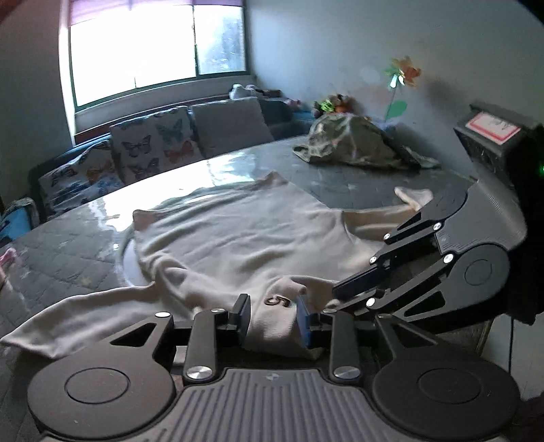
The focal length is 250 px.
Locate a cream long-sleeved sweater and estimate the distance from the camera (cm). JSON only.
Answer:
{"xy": [238, 238], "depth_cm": 33.9}

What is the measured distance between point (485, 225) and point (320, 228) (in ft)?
0.75

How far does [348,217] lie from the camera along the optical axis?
33.6cm

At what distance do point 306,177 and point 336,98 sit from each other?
1782mm

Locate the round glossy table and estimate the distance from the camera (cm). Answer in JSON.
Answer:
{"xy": [85, 238], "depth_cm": 36.4}

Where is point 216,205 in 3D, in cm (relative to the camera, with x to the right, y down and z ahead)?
(-9.8, -5.6, 42.3)

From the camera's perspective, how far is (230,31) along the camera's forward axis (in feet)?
7.52

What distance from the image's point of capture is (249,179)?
511mm

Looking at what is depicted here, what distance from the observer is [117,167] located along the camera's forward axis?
4.883ft

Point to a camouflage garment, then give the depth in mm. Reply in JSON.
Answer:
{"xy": [347, 143], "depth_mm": 569}

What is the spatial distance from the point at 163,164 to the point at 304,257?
1.67m

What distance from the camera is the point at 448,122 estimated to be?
124.4 centimetres

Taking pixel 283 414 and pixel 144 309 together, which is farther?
pixel 144 309

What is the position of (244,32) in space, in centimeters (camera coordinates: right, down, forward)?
(-37.1, -260.0, 238.5)

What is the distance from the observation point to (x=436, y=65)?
43.14 inches

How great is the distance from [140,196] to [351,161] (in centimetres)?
48.6

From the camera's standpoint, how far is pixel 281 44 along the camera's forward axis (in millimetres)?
2118

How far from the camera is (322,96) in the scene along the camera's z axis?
206.6 centimetres

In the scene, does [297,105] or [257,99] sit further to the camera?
[297,105]

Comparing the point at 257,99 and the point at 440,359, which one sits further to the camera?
the point at 257,99
